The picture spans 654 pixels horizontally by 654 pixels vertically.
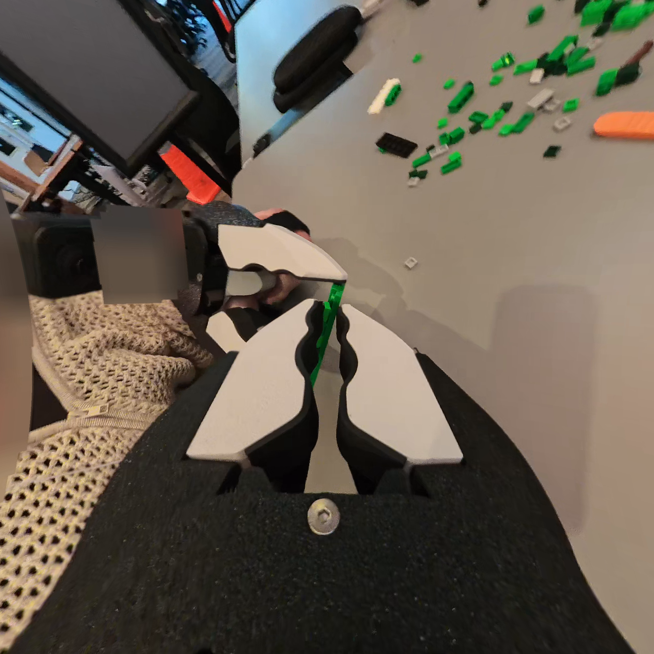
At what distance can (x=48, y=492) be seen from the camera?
0.599ft

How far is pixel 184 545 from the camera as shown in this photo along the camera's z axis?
45 mm

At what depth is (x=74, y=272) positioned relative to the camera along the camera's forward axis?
15.4cm

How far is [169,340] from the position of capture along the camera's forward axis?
0.36 metres

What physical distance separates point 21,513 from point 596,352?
0.35 m

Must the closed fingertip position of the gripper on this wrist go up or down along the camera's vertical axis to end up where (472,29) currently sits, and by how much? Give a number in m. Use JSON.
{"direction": "up", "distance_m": 0.316}

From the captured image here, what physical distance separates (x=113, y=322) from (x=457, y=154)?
15.67 inches

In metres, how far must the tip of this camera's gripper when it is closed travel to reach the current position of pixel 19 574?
0.23

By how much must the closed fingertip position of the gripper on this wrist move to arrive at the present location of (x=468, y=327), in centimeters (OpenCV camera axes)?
(9.6, 1.0, 4.3)

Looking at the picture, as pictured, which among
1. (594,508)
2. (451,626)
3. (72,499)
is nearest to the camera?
(451,626)

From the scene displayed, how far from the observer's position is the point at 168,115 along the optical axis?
1.862 feet

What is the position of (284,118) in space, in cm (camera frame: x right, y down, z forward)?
(-7.6, -37.8, 49.8)

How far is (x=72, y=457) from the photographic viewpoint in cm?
20.1

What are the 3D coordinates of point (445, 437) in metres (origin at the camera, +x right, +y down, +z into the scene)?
(0.029, 0.027, 0.068)

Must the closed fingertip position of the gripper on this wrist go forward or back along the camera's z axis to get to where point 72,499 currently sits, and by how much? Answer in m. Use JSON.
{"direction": "forward", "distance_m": 0.042}

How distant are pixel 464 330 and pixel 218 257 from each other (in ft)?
0.58

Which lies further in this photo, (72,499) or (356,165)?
(356,165)

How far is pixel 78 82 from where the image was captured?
491 millimetres

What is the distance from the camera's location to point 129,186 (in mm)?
2788

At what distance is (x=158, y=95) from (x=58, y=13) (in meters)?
0.15

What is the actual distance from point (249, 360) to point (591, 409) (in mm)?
171

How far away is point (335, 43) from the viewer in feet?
1.57

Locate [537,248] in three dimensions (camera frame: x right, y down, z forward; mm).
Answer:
(140, -52, 182)

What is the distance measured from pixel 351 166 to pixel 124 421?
34.6 centimetres

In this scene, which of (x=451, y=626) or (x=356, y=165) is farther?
(x=356, y=165)

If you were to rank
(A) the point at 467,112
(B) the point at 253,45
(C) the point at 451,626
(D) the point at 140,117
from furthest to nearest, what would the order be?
(B) the point at 253,45 > (D) the point at 140,117 > (A) the point at 467,112 > (C) the point at 451,626

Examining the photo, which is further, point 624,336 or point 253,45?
point 253,45
